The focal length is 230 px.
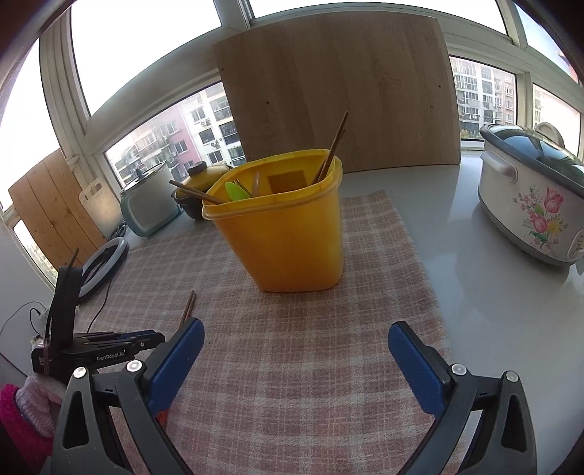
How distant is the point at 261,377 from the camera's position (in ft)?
0.686

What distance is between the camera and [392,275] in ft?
0.859

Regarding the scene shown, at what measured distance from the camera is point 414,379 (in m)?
0.075

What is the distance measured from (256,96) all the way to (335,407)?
56.5cm

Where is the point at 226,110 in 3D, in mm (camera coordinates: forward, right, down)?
(537, -198, -420)

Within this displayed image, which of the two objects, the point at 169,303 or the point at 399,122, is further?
the point at 399,122

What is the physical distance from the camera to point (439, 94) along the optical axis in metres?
0.343

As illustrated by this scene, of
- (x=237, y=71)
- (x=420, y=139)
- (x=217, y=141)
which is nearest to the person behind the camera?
(x=237, y=71)

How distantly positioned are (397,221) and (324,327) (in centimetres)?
20.3

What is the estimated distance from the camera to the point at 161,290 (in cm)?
35.5

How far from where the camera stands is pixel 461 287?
0.217m

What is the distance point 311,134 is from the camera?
45.8 cm

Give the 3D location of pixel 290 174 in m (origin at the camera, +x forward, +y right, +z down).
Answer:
(0.276, -0.005, -0.102)

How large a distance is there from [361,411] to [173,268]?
0.393m

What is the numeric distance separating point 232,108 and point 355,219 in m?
0.380

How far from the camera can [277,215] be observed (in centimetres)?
18.8

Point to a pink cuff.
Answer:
[22, 409]

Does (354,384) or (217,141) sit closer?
(354,384)
